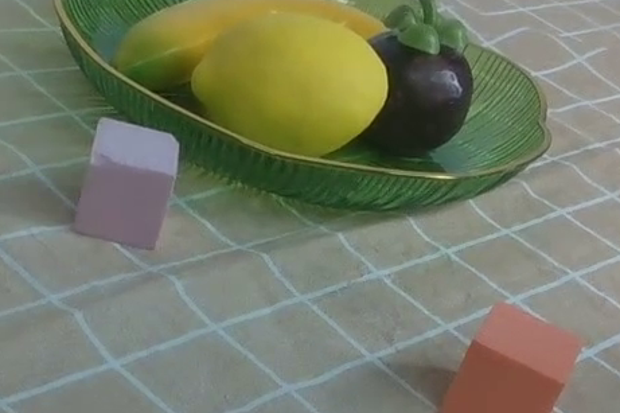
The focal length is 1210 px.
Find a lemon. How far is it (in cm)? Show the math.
Position in the image: (287, 82)
Edges: (205, 58), (381, 106)
Span in the image = sqrt((381 - 205)**2 + (106 - 58)**2) = 182 px
Physical span ~ 8.3 cm
Distance = focal length * physical span / span in the image = 1210 * 8.3 / 182 = 55.2 cm
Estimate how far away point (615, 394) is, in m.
0.498
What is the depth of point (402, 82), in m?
0.567
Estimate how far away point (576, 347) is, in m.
0.442
